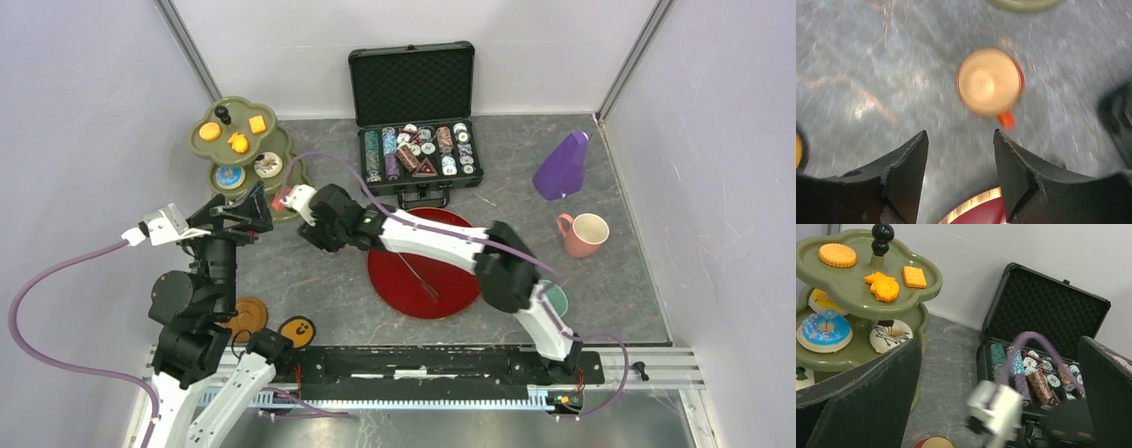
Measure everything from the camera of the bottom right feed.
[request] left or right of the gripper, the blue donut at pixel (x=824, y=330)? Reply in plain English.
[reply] Relative to the gripper, the blue donut at pixel (x=824, y=330) is on the left.
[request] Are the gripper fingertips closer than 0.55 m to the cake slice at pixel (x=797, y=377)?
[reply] yes
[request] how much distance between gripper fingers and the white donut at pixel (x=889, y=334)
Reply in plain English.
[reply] The separation between the fingertips and the white donut at pixel (x=889, y=334) measures 35.1 cm.
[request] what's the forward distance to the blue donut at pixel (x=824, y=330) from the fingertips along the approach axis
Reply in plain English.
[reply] Ignoring sideways offset, the blue donut at pixel (x=824, y=330) is ahead of the fingertips along the tool axis by 15.1 cm.
